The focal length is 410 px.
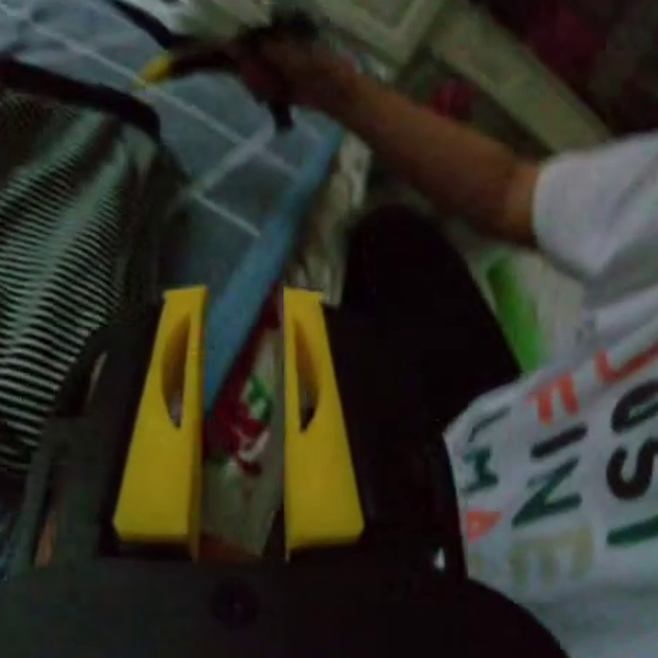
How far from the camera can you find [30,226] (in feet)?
1.023

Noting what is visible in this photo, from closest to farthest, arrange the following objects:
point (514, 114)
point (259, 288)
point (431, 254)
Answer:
1. point (259, 288)
2. point (431, 254)
3. point (514, 114)

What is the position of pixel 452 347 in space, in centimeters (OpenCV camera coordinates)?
(19.3, 3.0, 62.8)

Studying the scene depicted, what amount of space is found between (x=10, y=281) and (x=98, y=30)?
742 mm

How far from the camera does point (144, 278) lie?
0.370 metres

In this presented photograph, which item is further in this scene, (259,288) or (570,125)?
(570,125)

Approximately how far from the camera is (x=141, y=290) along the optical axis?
1.180 feet

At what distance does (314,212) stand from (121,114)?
0.346 meters

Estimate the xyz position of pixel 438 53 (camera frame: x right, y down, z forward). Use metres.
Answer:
(0.539, -1.177, 1.534)

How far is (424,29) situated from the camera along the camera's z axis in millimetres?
1435

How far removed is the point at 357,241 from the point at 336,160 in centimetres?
26.4

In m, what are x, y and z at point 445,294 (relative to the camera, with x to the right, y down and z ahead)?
(0.194, -0.054, 0.668)

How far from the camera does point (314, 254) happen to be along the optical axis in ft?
1.957

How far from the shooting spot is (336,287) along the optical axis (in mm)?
596

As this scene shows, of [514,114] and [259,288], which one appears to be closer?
[259,288]

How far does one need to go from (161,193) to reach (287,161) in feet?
0.986

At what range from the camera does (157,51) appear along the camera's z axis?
705 millimetres

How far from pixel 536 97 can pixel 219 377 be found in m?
2.015

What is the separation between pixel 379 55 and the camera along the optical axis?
5.031ft

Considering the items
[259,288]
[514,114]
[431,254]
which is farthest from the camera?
[514,114]

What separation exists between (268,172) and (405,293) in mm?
297

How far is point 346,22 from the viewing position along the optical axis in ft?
4.746
